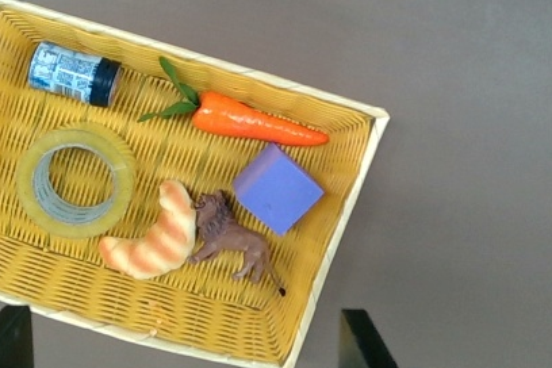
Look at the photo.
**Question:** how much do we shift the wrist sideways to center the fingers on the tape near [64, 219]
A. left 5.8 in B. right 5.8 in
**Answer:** A

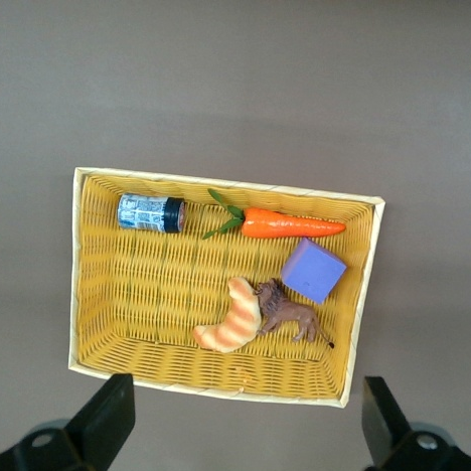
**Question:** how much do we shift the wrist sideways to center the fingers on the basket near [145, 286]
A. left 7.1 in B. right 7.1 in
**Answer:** A

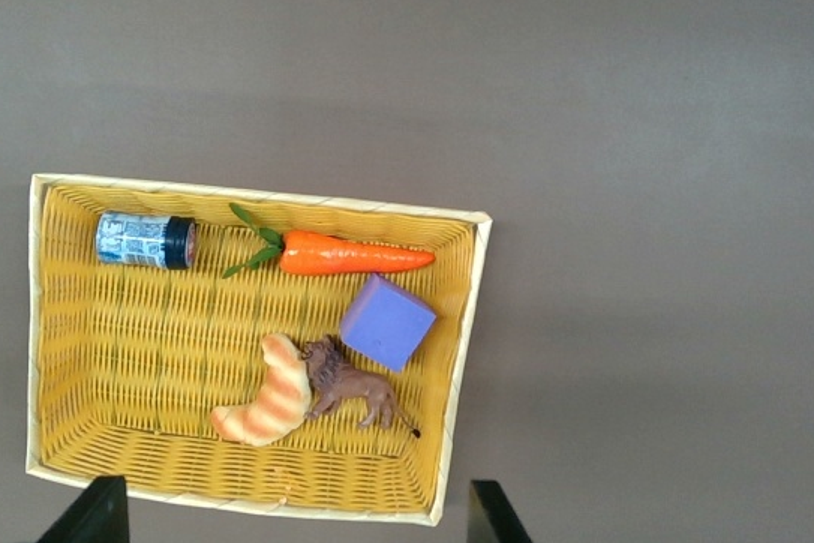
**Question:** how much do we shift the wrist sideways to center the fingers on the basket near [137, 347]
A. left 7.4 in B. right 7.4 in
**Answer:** A

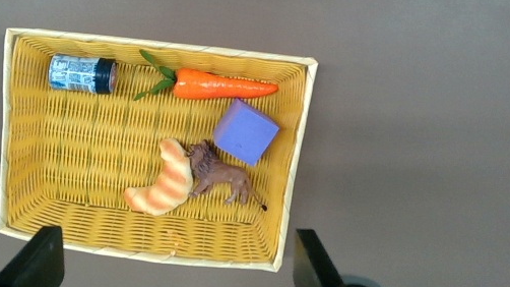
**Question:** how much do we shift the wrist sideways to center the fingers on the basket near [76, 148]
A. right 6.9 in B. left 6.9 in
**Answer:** B

